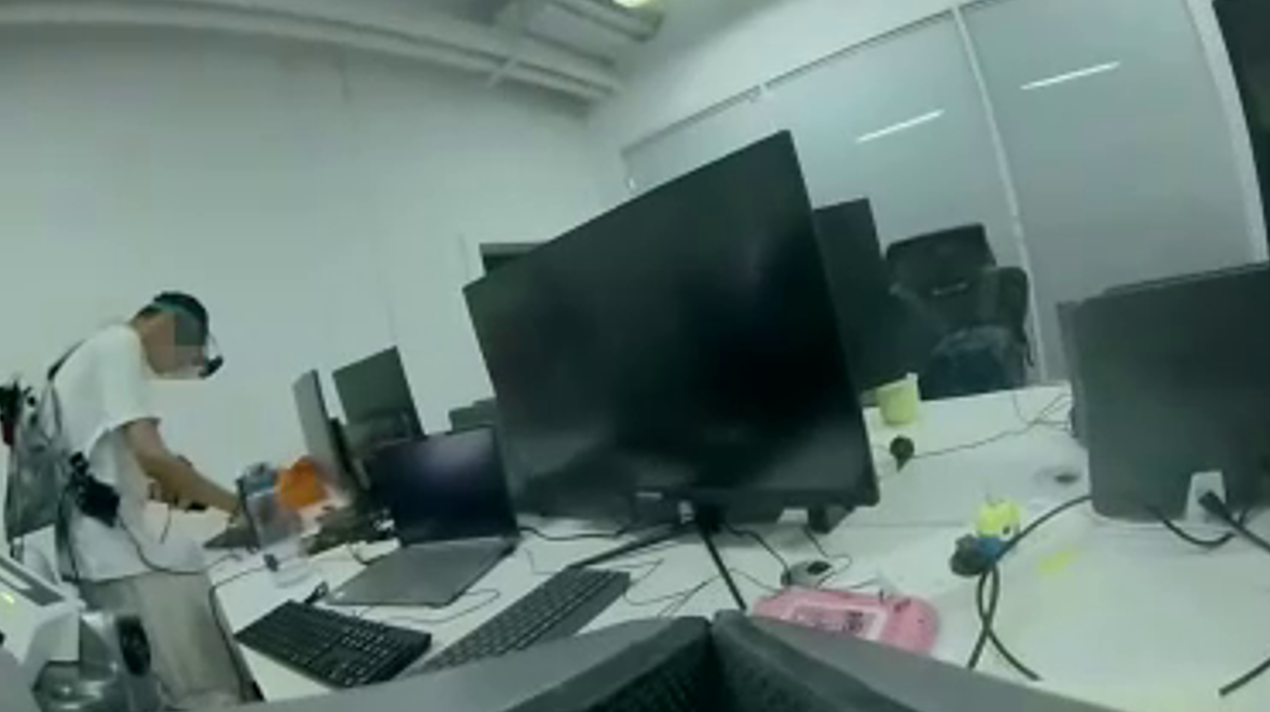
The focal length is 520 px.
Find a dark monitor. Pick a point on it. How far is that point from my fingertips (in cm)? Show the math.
Where the fingertips would meet: at (673, 603), depth ≈ 10.7 cm
Dark monitor: at (665, 350), depth ≈ 61.1 cm
Forward = object depth - fingertip depth = 61.1 - 10.7 = 50.4 cm
Right of the fingertips ≈ -4.0 cm
Down from the fingertips ≈ -6.1 cm
Straight-line distance = sqrt(forward^2 + right^2 + down^2) = sqrt(50.4^2 + (-4.0)^2 + (-6.1)^2) = 50.9 cm
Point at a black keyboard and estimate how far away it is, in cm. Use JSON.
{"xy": [330, 648], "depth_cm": 57.8}
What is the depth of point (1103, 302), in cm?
45.4
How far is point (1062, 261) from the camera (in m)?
2.504
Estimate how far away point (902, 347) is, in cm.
105.3
